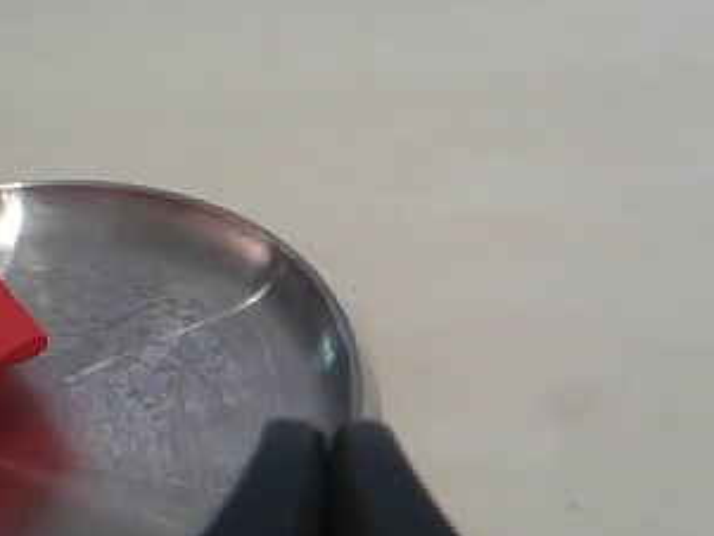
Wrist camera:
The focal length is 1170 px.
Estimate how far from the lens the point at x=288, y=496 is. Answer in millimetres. The depth of the point at x=288, y=496 is 98 millimetres.
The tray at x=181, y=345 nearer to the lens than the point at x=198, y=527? No.
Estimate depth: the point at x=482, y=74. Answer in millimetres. The estimated depth of the point at x=482, y=74 from the camera is 568 millimetres.
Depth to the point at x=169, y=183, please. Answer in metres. The camera is separated from the point at x=169, y=183 by 0.506 metres.
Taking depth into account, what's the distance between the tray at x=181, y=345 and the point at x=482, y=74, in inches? The segment joining the tray at x=181, y=345 and the point at x=482, y=74 has a length of 9.1 inches.
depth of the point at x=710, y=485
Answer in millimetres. Along the camera's viewing axis, the point at x=710, y=485 is 357 millimetres out.
